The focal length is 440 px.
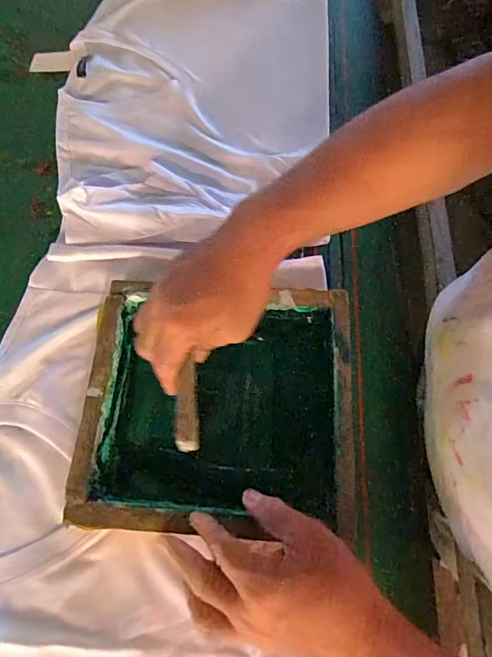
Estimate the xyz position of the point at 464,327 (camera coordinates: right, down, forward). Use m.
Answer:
(0.178, -0.005, 0.365)

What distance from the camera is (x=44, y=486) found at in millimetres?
477

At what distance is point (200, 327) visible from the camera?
1.151ft

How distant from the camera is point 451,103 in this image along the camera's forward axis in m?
0.319

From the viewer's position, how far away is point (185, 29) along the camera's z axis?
64.1 cm

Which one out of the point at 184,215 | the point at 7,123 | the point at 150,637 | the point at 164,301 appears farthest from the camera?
the point at 7,123

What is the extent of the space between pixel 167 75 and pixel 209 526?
1.924ft

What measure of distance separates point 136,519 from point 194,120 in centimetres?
49.3

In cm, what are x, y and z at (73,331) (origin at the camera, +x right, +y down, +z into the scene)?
(-19.8, -0.2, 51.5)

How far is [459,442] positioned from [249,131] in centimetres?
45.4

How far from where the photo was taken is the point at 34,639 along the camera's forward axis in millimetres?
430

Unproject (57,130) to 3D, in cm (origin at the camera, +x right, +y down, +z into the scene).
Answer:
(-26.5, -28.1, 58.6)

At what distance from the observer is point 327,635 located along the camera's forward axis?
0.358 meters

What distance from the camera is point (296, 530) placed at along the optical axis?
395 mm

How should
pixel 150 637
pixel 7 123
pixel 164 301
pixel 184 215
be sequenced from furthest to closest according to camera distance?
pixel 7 123, pixel 184 215, pixel 150 637, pixel 164 301

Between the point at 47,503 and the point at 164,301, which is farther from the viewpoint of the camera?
the point at 47,503

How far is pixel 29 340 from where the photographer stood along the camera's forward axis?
512mm

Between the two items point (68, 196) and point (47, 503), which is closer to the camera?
point (47, 503)

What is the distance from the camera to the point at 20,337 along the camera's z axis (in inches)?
20.18

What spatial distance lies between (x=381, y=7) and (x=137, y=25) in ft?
1.308

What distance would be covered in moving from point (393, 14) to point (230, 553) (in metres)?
0.782

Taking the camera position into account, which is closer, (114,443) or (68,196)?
(114,443)

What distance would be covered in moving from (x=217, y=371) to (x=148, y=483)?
128mm
